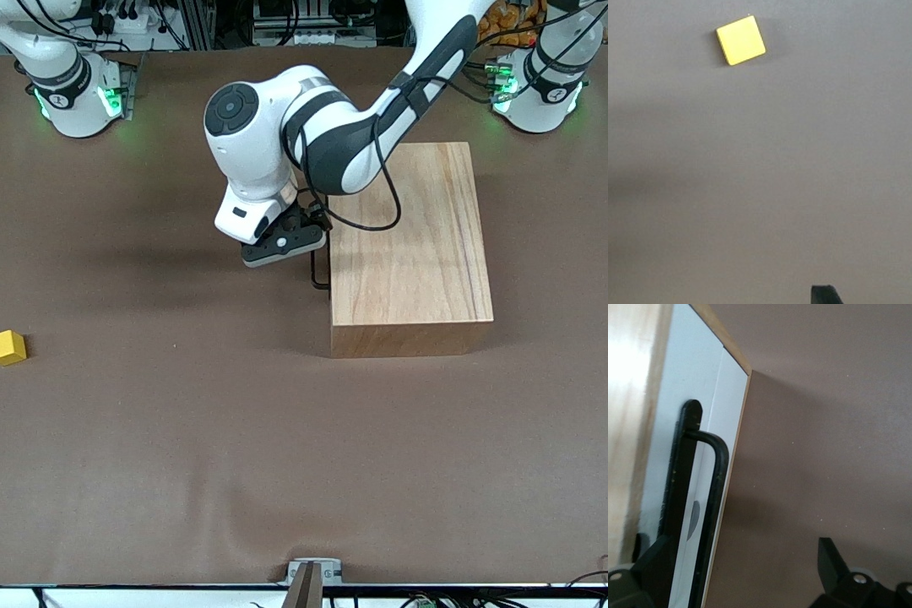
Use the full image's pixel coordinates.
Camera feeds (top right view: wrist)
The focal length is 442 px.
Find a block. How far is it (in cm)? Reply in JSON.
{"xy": [739, 39], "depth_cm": 55.9}
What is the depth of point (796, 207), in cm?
66.0
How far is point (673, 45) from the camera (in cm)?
60.3
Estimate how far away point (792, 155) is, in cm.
64.2
